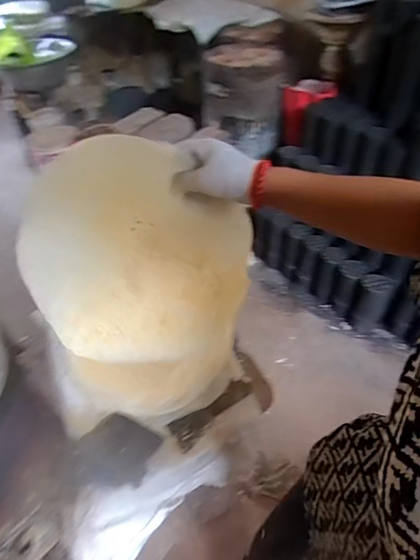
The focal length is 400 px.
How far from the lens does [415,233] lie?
437 mm

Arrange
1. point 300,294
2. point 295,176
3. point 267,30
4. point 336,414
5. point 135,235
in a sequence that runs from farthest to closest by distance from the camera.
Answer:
point 267,30, point 300,294, point 336,414, point 135,235, point 295,176

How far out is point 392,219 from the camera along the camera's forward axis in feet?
1.453

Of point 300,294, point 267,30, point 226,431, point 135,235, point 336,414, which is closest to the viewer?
point 135,235

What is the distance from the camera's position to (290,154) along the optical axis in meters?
1.824

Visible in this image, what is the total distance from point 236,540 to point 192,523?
14.8cm

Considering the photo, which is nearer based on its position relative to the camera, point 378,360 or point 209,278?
point 209,278

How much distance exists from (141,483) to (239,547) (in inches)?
26.52

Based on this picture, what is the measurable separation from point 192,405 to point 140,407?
112mm

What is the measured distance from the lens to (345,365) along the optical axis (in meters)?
1.616

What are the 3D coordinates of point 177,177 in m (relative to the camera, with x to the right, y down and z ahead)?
(-0.043, -0.137, 0.530)

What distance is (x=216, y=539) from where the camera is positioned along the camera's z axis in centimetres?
122.6

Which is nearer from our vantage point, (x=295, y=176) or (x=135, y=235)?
(x=295, y=176)

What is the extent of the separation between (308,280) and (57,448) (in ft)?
4.478

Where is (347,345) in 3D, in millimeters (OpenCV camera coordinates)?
(575, 276, 1673)

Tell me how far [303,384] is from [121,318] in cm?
112.8

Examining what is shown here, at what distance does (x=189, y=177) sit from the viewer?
0.527 metres

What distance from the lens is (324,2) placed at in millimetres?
1961

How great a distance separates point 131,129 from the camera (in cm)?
192.5

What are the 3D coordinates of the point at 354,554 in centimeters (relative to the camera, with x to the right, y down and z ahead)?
(13.8, 26.3, 38.2)

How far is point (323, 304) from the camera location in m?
1.843

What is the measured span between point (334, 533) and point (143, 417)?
50.3cm

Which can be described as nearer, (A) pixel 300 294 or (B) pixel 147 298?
(B) pixel 147 298
